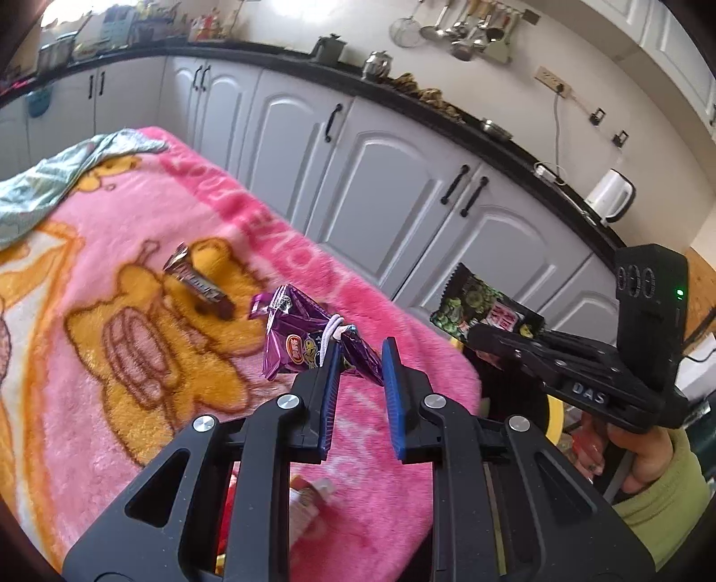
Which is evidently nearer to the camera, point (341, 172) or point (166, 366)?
point (166, 366)

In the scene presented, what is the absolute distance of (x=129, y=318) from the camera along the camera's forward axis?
0.180m

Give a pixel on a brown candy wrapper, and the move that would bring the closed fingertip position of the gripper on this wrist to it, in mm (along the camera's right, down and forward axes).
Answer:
(199, 282), offset (-145, -37, 94)

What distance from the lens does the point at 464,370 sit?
28.8cm

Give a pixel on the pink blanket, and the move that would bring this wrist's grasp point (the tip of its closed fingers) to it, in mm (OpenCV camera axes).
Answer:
(134, 314), offset (-199, -9, 56)

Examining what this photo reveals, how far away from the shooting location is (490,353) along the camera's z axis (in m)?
0.169

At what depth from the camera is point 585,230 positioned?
0.518m

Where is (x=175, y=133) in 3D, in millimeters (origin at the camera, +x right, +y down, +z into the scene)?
(-987, -818, 1081)

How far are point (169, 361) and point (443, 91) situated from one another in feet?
4.319

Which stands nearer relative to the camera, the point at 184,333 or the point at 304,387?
the point at 304,387

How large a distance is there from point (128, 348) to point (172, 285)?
0.078 metres

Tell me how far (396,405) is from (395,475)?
15.6 cm

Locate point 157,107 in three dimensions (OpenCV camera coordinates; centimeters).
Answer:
(-114.2, -101.0, 100.1)

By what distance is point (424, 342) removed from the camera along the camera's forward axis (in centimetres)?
29.4

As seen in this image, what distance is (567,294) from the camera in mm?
637

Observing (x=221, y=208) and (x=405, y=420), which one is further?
(x=221, y=208)

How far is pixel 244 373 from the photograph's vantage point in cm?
20.1

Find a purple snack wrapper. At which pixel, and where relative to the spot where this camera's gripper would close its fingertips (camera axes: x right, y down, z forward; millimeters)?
[304, 340], offset (-26, -7, 1)

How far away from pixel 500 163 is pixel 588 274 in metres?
0.401

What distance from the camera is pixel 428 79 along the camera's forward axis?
0.952m
